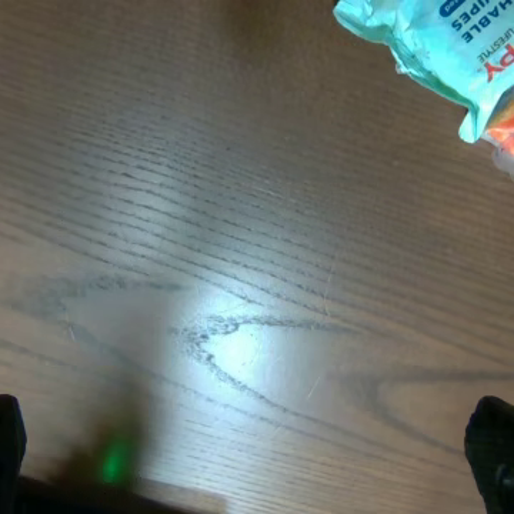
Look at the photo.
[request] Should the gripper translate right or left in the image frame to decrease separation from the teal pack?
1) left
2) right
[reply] 2
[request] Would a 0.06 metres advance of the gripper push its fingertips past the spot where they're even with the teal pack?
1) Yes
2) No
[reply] 2
